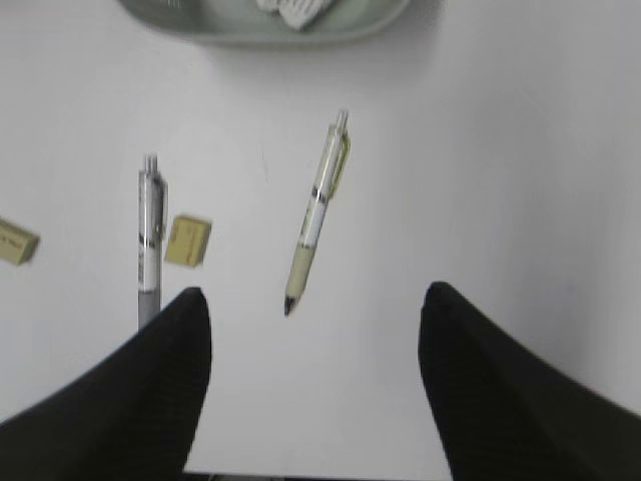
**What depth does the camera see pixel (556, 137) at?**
Approximately 12.6 in.

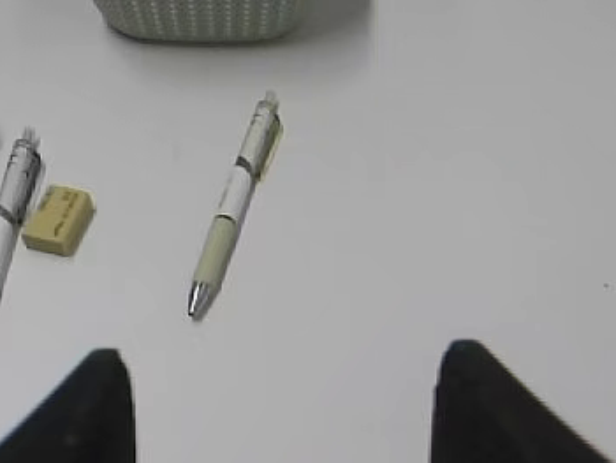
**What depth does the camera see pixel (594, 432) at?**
Approximately 14.3 in.

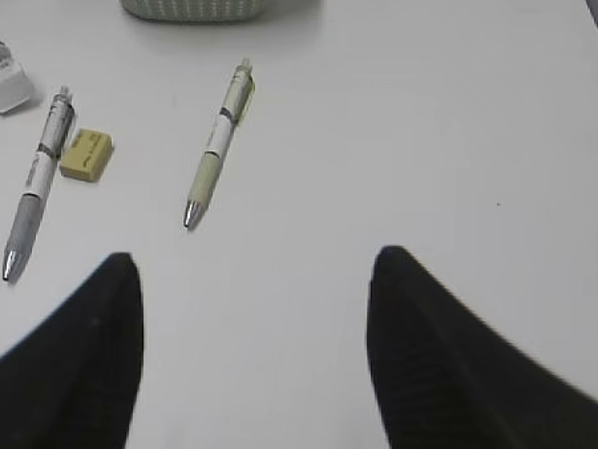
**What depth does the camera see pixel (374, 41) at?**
Approximately 19.2 in.

